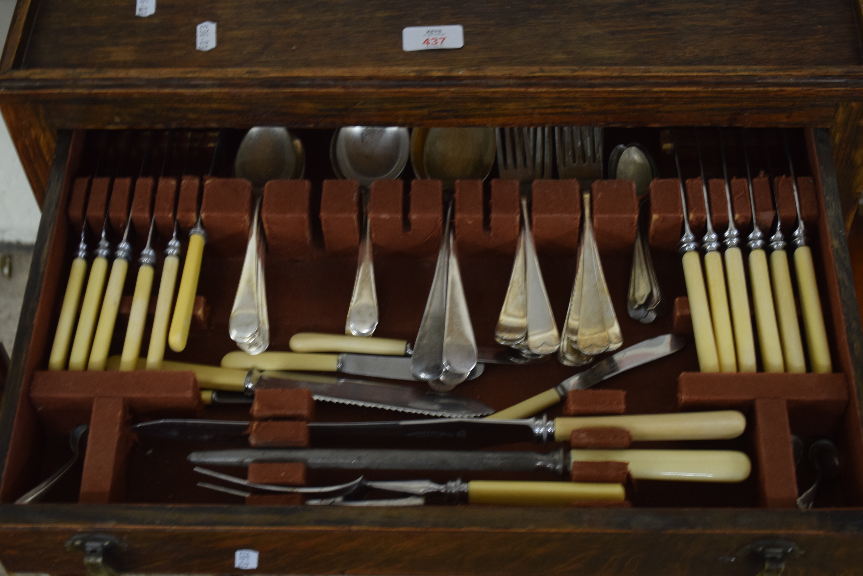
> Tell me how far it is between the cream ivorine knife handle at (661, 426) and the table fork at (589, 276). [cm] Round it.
10 cm
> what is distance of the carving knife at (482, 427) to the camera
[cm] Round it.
It's about 73 cm away.
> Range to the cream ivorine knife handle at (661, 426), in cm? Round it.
About 72 cm from the camera.
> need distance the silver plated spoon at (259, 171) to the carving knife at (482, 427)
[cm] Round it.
It's about 23 cm.
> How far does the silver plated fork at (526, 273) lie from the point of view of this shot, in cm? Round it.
The silver plated fork at (526, 273) sits about 77 cm away.
